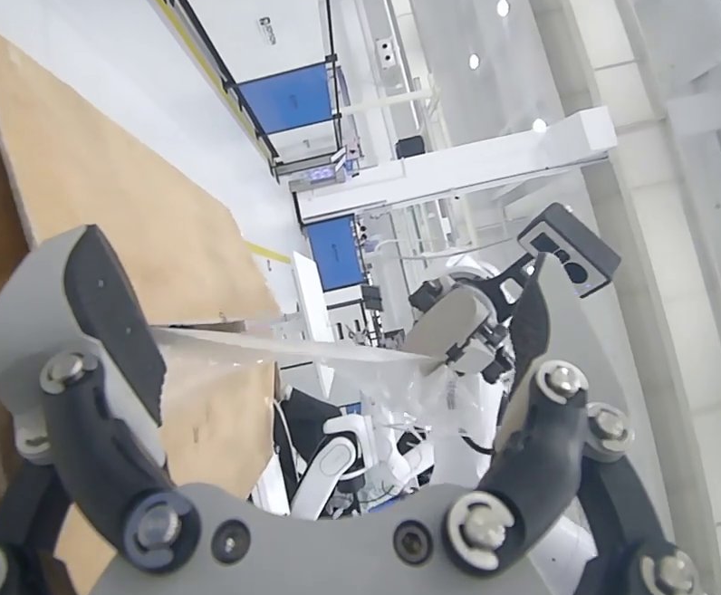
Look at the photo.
From where the picture was taken, the spot at pixel column 630, row 353 is about 22.7 ft away.
Looking at the spot at pixel column 514, row 139 and the spot at pixel column 667, row 557, what sits nearer the lens is the spot at pixel column 667, row 557.
The spot at pixel column 177, row 290 sits 0.7 ft from the camera.
The distance from the spot at pixel column 177, row 290 to the spot at pixel column 630, row 353 is 26.0 ft.
Of the spot at pixel column 463, row 167 and the spot at pixel column 258, row 132, the lower depth value goes to the spot at pixel column 258, row 132.
The straight-line distance between the spot at pixel column 667, row 557 and the spot at pixel column 463, row 167 is 25.0 ft.
Relative to the camera, the spot at pixel column 406, row 203 sits at a depth of 24.9 ft.
The spot at pixel column 258, row 132 and the spot at pixel column 514, row 139 sit about 14.0 ft from each other.
